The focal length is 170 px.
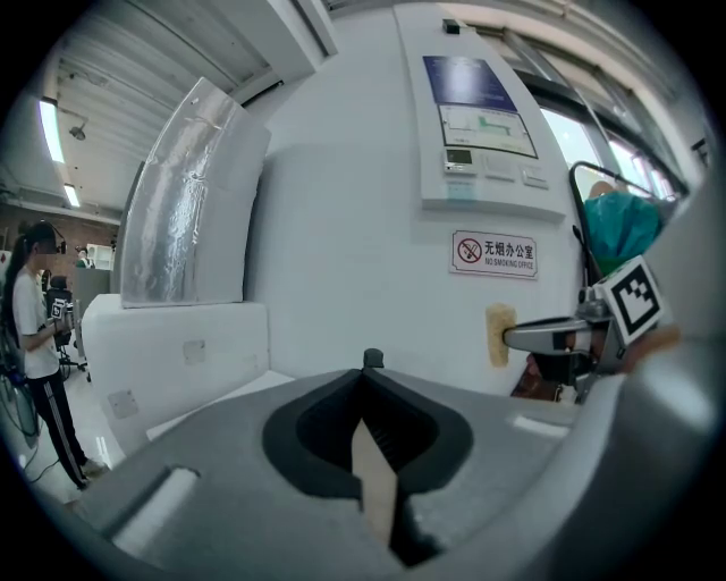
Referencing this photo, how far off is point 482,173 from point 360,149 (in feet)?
1.28

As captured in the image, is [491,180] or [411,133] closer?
[491,180]

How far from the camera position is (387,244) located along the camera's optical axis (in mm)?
456

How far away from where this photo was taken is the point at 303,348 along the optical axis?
0.51 meters

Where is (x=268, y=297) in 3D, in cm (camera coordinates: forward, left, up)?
(54.9, 32.3, -3.9)

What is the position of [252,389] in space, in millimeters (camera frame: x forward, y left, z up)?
(397, 312, -295)

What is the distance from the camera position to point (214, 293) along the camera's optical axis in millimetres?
406

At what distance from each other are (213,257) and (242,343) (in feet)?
0.87

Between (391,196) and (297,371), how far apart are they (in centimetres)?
61.6

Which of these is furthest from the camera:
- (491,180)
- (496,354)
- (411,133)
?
(411,133)

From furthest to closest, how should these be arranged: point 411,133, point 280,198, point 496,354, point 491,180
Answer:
point 280,198 > point 411,133 > point 491,180 > point 496,354

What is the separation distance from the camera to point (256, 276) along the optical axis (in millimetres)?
567

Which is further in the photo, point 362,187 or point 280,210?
point 280,210

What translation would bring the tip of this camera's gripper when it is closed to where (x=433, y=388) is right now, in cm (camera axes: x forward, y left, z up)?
(-3.2, -3.0, 0.0)

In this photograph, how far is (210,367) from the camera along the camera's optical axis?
1.090ft

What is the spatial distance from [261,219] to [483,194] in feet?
2.39

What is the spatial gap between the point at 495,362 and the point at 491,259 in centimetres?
30.4

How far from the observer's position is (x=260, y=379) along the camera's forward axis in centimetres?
45.5

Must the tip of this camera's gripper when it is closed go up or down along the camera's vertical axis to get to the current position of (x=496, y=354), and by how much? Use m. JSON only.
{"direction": "down", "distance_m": 0.037}

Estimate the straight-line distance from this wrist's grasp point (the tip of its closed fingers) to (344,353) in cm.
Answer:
39.2

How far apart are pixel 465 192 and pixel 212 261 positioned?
27.72 inches

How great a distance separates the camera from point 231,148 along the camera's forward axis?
1.236 ft

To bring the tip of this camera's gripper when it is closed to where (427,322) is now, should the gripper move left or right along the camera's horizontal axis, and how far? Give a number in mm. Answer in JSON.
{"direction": "right", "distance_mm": 160}

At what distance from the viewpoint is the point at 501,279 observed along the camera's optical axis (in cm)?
37.0

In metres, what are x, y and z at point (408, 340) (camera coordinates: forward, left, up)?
(0.430, -0.124, -0.143)

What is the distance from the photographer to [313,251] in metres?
0.51

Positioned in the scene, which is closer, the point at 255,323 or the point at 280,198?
the point at 255,323
